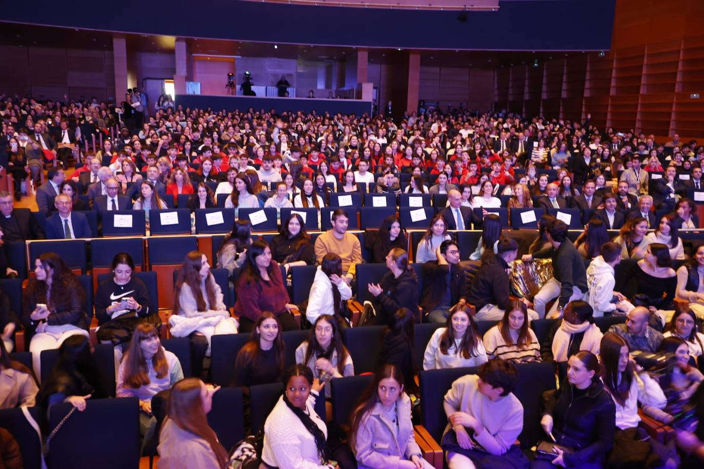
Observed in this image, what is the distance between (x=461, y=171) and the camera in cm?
922

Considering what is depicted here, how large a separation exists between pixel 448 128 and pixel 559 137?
3378 mm

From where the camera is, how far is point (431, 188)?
783cm

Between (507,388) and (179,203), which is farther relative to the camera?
(179,203)

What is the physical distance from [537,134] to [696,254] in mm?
9719

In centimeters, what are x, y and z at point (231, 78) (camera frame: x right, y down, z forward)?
(-460, -598, 2103)

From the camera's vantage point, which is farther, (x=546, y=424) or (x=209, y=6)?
(x=209, y=6)

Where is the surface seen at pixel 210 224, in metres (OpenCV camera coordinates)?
(-1.54, -0.11, 5.97)

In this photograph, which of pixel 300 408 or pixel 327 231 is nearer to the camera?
pixel 300 408

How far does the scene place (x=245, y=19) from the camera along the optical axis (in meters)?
16.8

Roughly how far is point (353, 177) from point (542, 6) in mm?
12028

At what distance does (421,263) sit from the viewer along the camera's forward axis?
486cm

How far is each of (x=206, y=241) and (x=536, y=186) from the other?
184 inches

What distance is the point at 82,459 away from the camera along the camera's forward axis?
276 cm

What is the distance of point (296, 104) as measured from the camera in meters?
17.5

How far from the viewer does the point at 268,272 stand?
173 inches

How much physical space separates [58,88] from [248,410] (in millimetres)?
21955

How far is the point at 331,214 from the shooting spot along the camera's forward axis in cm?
639

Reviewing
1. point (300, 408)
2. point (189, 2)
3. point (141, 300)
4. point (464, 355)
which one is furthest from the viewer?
point (189, 2)

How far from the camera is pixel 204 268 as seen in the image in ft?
13.6

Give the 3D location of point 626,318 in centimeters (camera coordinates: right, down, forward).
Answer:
(204, 62, 409)

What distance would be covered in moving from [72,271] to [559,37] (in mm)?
16147

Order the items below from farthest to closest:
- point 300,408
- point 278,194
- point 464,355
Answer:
point 278,194 > point 464,355 > point 300,408
